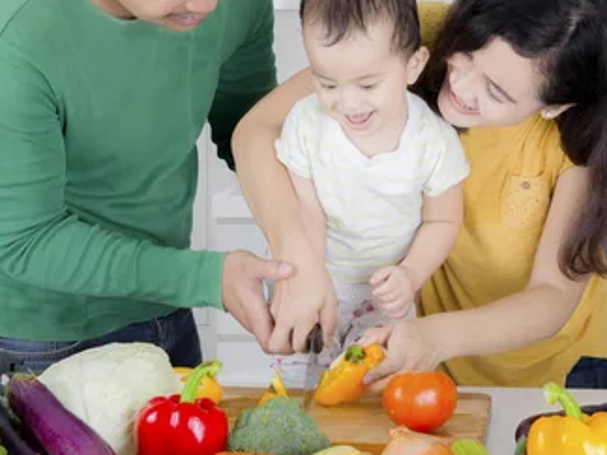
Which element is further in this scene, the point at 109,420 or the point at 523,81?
the point at 523,81

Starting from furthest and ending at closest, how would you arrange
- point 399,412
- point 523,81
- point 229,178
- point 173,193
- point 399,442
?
point 229,178, point 173,193, point 523,81, point 399,412, point 399,442

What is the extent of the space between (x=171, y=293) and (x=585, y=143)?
24.7 inches

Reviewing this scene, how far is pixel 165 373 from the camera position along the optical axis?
1306 millimetres

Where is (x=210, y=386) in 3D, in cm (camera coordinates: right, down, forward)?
(-10, 18, 139)

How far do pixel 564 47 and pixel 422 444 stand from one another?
71 cm

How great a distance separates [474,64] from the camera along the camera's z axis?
1.65 m

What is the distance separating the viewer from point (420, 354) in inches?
61.6

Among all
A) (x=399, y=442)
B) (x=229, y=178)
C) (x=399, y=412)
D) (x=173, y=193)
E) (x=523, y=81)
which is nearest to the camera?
(x=399, y=442)

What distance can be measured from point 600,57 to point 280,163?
0.49 metres

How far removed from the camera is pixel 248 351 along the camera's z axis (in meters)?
3.92

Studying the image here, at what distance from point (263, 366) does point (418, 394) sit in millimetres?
2686

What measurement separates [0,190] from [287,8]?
8.30 feet

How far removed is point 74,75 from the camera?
1.76 metres

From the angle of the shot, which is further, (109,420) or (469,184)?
(469,184)

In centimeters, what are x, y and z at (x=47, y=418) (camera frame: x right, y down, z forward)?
(-24, 18, 117)

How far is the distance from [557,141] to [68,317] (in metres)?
0.80

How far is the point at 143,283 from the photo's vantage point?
67.1 inches

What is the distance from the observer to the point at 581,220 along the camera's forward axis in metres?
1.72

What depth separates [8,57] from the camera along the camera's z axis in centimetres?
168

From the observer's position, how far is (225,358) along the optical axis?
3.96 meters

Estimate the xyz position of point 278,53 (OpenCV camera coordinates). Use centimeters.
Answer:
(-9, -61, 433)
